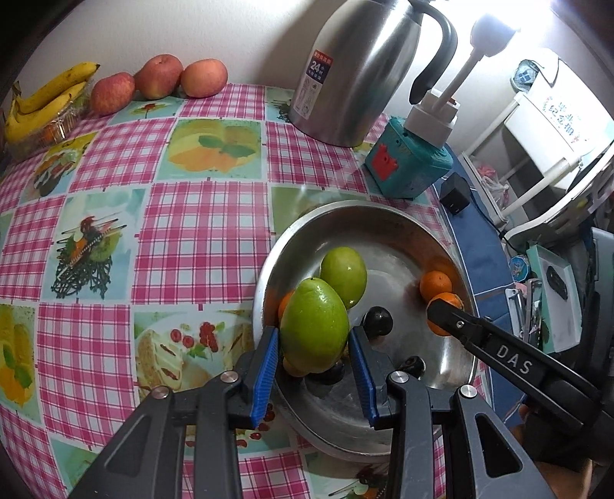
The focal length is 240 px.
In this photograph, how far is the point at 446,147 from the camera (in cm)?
45.5

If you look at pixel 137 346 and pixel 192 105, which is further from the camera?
pixel 192 105

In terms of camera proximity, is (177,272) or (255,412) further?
(177,272)

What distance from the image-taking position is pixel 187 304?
0.538 feet

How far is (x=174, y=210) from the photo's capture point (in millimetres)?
187

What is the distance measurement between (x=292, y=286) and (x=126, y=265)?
0.482 ft

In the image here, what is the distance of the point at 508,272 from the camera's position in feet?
1.13

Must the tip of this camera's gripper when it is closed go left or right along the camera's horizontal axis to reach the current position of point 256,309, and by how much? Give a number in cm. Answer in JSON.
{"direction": "left", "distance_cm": 3.5}

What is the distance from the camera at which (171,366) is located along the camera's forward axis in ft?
0.47

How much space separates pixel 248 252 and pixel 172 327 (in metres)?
0.09

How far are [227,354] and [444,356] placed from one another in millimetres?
216

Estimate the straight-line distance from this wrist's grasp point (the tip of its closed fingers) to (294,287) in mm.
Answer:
66

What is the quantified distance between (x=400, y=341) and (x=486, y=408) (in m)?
0.17

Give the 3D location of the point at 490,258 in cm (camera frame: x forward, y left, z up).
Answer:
(33.0, -31.8, 2.0)

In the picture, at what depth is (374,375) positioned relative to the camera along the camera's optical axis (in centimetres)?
7.1

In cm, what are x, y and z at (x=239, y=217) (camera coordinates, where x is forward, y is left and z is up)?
(20.6, 6.6, 4.9)

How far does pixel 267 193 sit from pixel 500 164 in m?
0.80

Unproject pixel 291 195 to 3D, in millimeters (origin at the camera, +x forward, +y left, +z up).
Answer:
(234, 21, 77)

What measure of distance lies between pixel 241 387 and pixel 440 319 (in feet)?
0.48

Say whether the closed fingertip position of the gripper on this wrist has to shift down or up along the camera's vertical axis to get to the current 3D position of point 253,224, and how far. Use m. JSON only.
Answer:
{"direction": "up", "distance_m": 0.076}

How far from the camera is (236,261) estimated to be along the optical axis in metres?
0.19

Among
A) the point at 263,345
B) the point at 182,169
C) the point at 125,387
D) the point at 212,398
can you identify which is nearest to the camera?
the point at 212,398

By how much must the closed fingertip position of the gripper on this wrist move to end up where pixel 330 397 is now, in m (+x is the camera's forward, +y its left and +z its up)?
(0.040, -0.016, -0.068)

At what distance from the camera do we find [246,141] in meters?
0.24

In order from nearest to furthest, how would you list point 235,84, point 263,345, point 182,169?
point 263,345 → point 182,169 → point 235,84

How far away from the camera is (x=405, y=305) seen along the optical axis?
0.750 ft

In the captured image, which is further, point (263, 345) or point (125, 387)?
point (125, 387)
